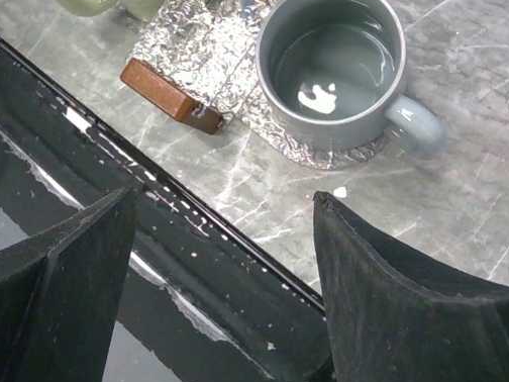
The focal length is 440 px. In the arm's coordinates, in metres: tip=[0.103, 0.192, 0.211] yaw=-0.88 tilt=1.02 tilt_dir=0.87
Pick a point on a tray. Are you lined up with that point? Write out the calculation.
Tray: pixel (206, 33)
Spot straight below the gripper: (305, 198)
Gap right in the image: about -0.058 m
Gap up in the image: about 0.114 m
Image right, in the arm's axes = (cos(yaw), sin(yaw)) = (cos(-0.88), sin(-0.88)) = (0.637, -0.771)
Image up, in the arm's axes = (-sin(yaw), cos(yaw)) = (0.771, 0.637)
Move = gap right * image right + gap up * image up = -0.058 * (0.637, -0.771) + 0.114 * (0.771, 0.637) = (0.051, 0.117) m
New position = tip + move = (0.103, 0.192) + (0.051, 0.117) = (0.154, 0.309) m
Length of the move = sqrt(0.051^2 + 0.117^2) = 0.128 m
Lined up (within 0.02 m)? 0.128 >= 0.02, so no
